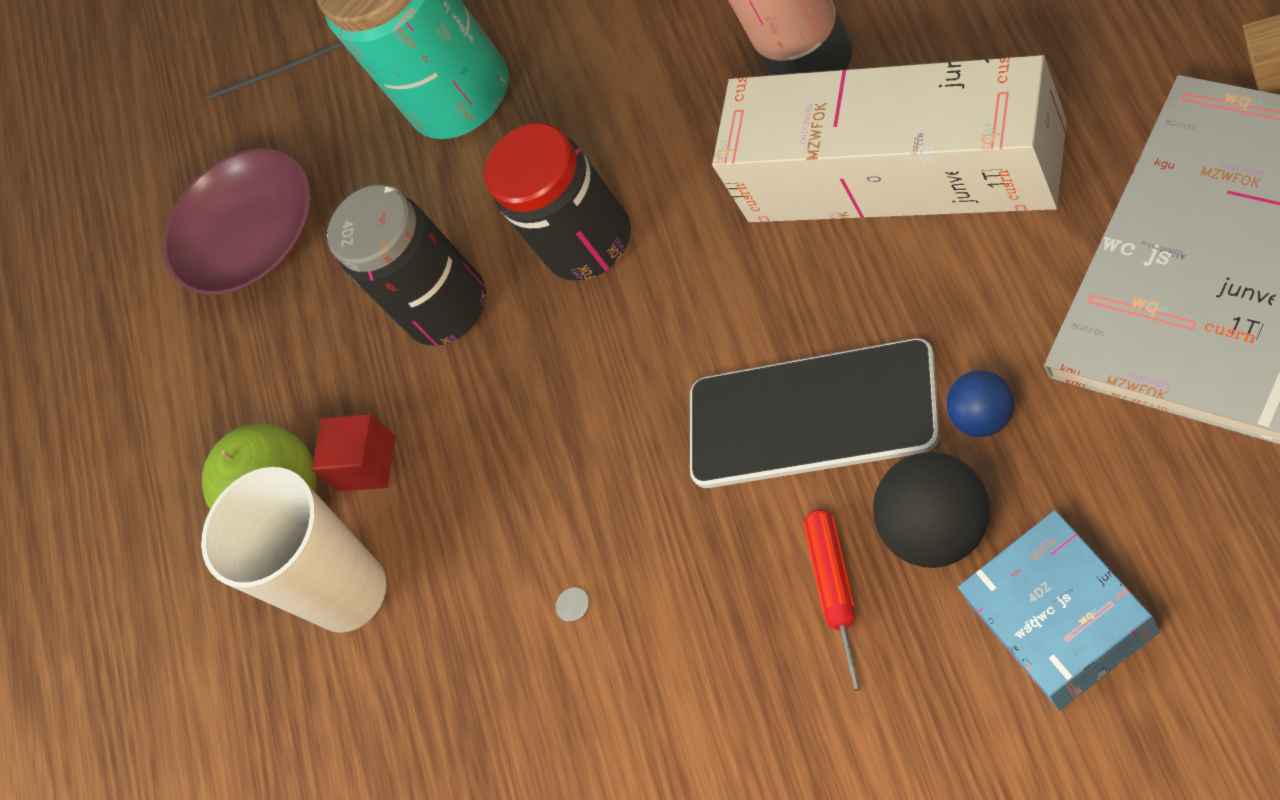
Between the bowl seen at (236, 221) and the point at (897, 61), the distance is 0.51 m.
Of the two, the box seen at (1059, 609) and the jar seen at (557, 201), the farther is the jar.
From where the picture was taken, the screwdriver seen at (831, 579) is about 1.16 m away.
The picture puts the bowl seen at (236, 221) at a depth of 1.49 m.
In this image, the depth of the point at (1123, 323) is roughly 1.16 m.
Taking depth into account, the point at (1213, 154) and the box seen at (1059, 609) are 0.30 m apart.
